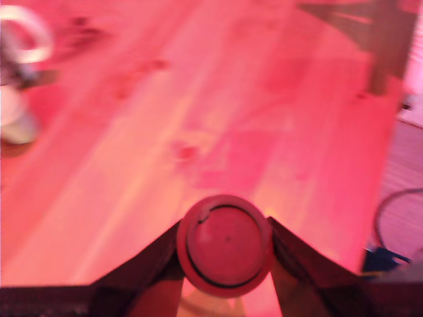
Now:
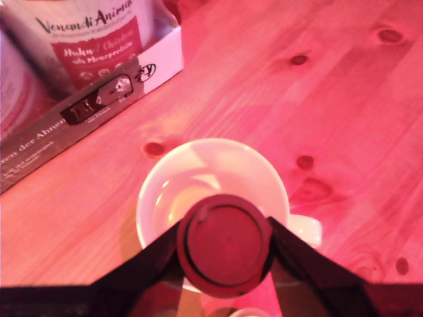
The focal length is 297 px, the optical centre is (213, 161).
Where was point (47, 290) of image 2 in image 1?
on the gripper
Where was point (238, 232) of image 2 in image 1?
moved
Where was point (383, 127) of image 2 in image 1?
out of view
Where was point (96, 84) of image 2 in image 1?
out of view
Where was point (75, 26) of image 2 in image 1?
out of view
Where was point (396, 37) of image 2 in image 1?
out of view
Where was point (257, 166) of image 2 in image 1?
out of view
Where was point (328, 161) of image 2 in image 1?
[103, 15]
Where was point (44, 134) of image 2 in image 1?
out of view
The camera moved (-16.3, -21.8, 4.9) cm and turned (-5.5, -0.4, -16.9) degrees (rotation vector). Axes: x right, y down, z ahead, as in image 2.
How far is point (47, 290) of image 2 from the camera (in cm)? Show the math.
Same point in image 1: it moves with the camera, so can't triangulate
Estimated depth: about 5.5 cm
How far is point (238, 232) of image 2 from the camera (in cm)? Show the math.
Same point in image 1: it moved, so can't triangulate
Estimated depth: about 10.8 cm
